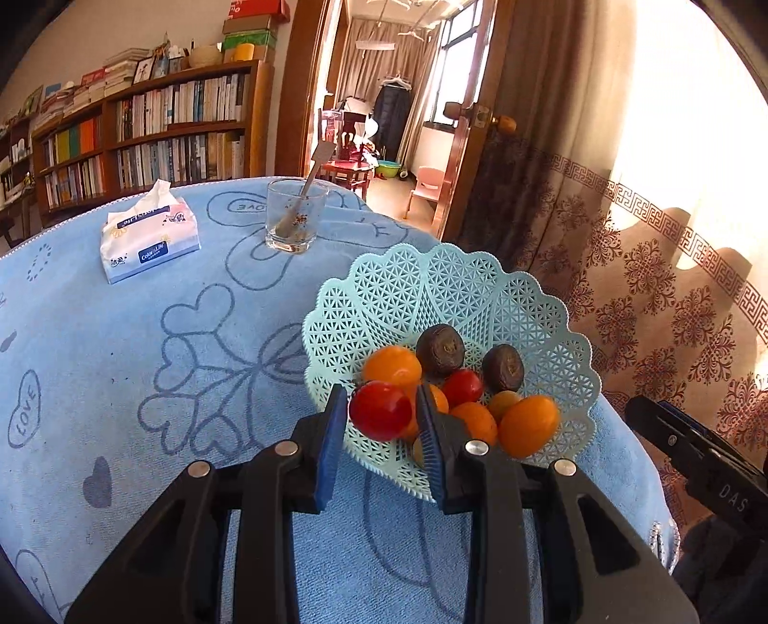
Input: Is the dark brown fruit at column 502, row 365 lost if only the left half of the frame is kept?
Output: Yes.
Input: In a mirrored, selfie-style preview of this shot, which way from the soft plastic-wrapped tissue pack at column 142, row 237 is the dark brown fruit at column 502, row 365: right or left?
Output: Left.
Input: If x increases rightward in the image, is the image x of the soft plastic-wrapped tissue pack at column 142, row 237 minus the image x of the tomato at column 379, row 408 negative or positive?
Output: Negative.
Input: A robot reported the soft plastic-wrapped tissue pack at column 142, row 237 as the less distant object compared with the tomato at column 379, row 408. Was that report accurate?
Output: No.
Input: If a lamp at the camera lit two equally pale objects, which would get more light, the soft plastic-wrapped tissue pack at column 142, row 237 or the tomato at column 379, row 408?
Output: The tomato.
